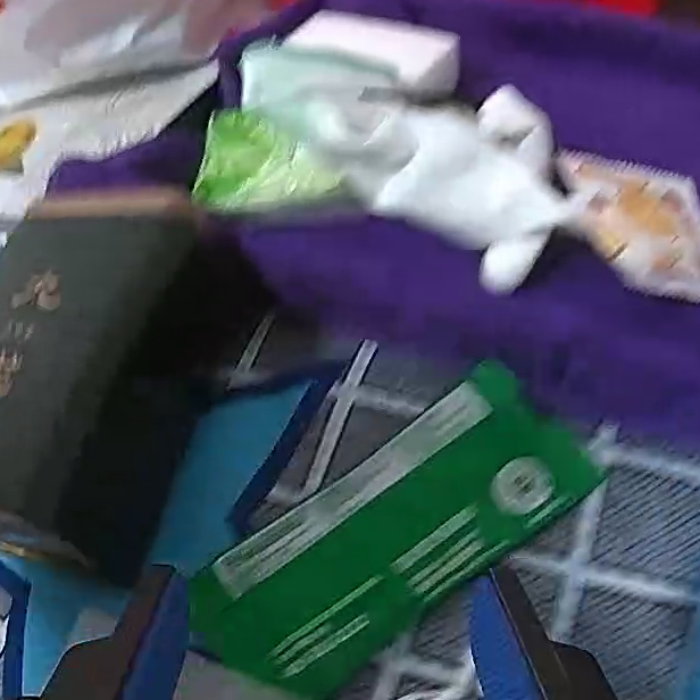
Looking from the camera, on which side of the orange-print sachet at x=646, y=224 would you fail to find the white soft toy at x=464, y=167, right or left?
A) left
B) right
B
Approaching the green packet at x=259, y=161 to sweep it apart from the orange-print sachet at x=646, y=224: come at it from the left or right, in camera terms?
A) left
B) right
B
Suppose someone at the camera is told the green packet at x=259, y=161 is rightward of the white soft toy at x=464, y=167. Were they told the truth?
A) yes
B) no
B
